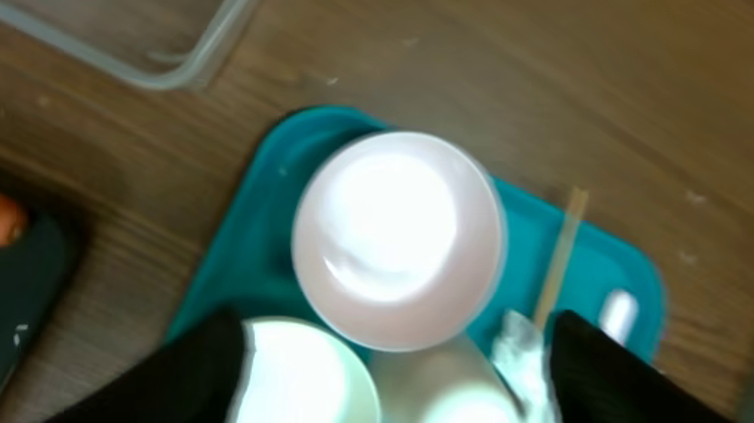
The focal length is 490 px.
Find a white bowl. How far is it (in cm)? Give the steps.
Pixel: (400, 245)
Edge pixels: (398, 133), (398, 350)
Span in the image = 350 − 133 = 217 px
Physical span ≈ 11.9 cm
Depth = focal length × physical span / span in the image = 490 × 11.9 / 217 = 26.9 cm
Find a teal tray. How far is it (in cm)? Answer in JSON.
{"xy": [243, 280], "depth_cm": 29.1}
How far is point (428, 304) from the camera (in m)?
0.284
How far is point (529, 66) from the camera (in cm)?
33.9
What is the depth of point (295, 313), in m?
0.298
